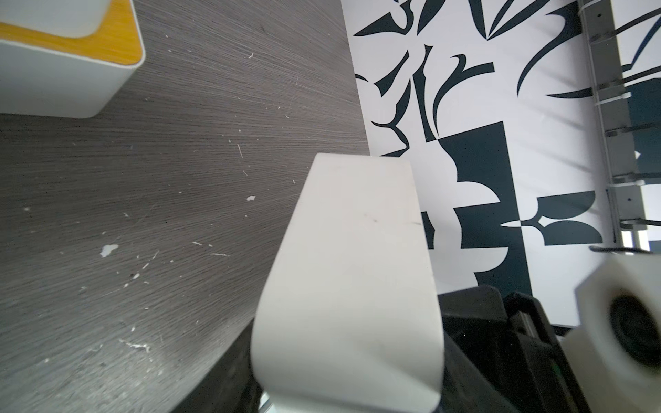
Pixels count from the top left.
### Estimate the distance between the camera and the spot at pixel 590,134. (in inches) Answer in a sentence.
The distance between the lens and the spot at pixel 590,134 is 17.1 in.

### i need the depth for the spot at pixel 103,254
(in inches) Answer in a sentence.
From where the picture was taken, the spot at pixel 103,254 is about 7.0 in away.

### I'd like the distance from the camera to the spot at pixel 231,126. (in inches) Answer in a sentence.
In this image, the depth of the spot at pixel 231,126 is roughly 11.2 in.

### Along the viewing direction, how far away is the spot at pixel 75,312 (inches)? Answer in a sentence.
The camera is separated from the spot at pixel 75,312 by 6.4 in.

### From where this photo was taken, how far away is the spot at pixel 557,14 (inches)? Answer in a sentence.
Relative to the camera, the spot at pixel 557,14 sits at a depth of 17.3 in.

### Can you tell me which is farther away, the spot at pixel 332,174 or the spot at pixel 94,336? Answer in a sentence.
Out of the spot at pixel 332,174 and the spot at pixel 94,336, the one further from the camera is the spot at pixel 94,336.

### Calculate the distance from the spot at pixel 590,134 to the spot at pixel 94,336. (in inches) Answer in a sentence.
The estimated distance from the spot at pixel 94,336 to the spot at pixel 590,134 is 29.0 in.

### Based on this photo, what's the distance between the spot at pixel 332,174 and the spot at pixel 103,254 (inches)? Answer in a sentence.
The direct distance between the spot at pixel 332,174 and the spot at pixel 103,254 works out to 7.6 in.

